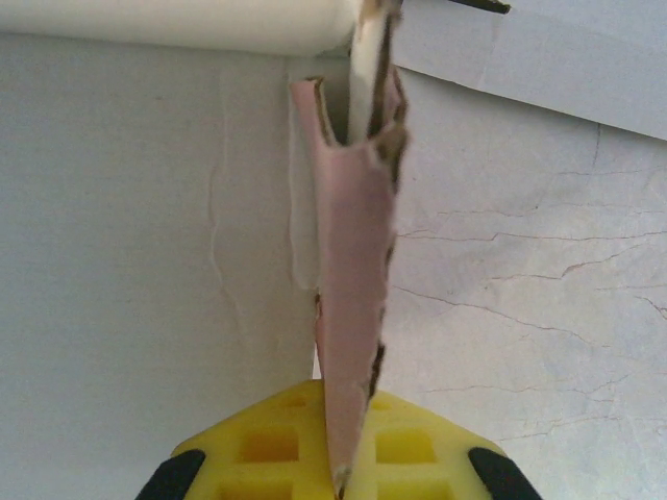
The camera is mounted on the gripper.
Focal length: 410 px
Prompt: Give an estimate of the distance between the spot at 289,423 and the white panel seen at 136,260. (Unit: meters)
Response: about 0.087 meters

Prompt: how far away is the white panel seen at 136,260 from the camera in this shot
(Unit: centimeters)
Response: about 13.3 centimeters

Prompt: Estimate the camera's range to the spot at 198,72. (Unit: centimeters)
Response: about 13.4 centimeters

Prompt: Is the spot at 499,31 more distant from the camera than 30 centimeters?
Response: no

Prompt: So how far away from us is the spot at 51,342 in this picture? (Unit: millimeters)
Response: about 129 millimeters

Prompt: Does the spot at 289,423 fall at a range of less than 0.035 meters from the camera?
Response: no

